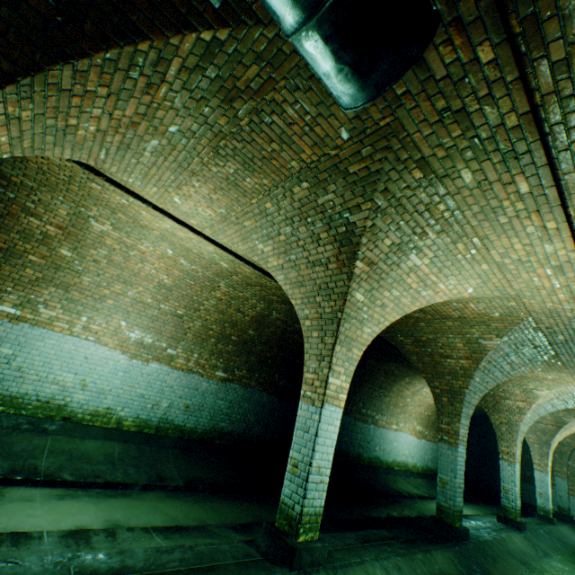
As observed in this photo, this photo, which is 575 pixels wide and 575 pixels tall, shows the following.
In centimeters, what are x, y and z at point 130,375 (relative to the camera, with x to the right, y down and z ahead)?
(-380, 213, 698)

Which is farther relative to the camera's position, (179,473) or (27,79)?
(179,473)

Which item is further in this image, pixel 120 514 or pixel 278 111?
pixel 120 514

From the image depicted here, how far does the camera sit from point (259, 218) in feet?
15.2

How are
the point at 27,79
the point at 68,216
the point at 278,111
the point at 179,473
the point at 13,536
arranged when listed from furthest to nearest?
the point at 179,473
the point at 68,216
the point at 13,536
the point at 278,111
the point at 27,79

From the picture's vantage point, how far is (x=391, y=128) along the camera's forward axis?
276cm

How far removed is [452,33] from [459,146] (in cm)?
95

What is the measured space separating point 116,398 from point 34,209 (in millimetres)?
4353

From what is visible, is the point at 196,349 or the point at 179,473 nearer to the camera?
the point at 179,473

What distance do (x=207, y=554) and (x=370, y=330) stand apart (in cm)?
351

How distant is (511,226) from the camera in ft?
11.1

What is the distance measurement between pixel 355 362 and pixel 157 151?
4.11 m

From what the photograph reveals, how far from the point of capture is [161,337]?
748cm

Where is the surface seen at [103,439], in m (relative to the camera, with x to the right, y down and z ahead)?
(-4.07, 3.38, 6.38)

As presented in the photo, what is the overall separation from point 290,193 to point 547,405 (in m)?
12.0

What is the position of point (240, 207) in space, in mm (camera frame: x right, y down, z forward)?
(-759, -1279, 4625)

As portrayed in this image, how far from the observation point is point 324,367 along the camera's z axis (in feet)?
14.1

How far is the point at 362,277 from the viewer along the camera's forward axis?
163 inches

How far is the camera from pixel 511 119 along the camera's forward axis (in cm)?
233

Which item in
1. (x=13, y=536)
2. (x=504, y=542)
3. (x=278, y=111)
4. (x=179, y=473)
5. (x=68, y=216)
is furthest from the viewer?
(x=504, y=542)

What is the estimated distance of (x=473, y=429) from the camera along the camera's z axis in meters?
18.8

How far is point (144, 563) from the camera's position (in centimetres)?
278

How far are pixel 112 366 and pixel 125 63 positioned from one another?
6402 millimetres
